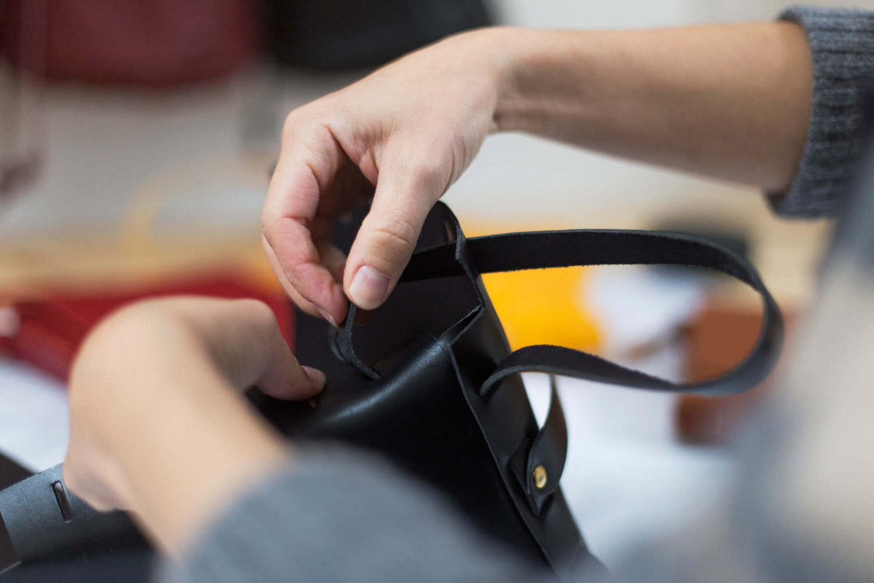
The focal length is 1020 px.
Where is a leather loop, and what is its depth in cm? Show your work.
Pixel: (589, 255)
Edges: (352, 307), (781, 318)
Apparent size = √((781 − 352)² + (318 − 307)²) = 429 px
Actual size ≈ 20.0 cm
Distance = focal length × actual size ÷ apparent size = 1020 × 20.0 ÷ 429 = 47.6 cm
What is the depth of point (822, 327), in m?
0.350
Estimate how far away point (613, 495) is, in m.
0.604
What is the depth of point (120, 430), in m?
0.396
